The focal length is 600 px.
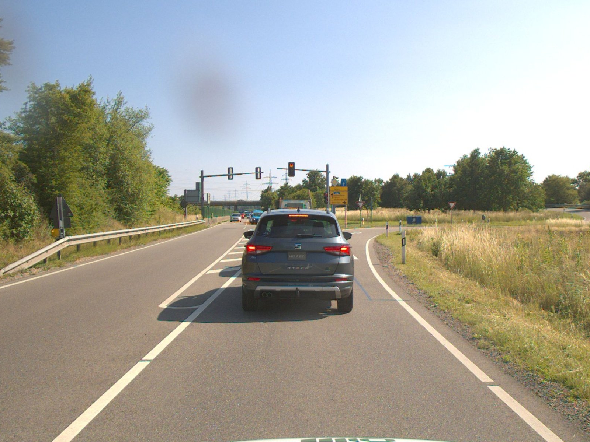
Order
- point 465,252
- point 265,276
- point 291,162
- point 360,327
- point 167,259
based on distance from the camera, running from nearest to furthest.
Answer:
point 360,327, point 265,276, point 465,252, point 167,259, point 291,162

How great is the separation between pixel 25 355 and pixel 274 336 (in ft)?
9.26

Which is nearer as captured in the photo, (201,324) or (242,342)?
(242,342)

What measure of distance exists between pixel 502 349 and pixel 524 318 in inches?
100

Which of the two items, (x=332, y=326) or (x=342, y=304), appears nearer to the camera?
(x=332, y=326)

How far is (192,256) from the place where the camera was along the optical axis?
71.2 feet

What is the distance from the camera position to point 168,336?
7.62 metres

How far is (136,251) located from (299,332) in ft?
56.4

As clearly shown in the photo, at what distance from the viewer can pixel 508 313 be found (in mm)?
9404

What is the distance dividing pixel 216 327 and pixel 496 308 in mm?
4960

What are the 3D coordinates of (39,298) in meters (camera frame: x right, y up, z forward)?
(-4.63, -1.34, 10.98)

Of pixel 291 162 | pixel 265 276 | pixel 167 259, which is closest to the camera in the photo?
pixel 265 276

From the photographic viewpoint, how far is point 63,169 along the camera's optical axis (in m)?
26.4

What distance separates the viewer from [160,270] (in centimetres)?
1629

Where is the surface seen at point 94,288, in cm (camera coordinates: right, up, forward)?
(-414, -133, 1244)

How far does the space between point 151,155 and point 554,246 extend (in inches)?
1213

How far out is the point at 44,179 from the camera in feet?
87.5

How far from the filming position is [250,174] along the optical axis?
70.6 m

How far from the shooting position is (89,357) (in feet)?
21.7

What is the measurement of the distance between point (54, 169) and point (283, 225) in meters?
19.7

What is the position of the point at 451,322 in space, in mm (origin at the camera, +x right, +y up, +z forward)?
(2368, -1464, 8926)

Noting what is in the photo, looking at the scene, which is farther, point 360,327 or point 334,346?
point 360,327

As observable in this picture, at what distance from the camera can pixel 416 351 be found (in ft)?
22.3
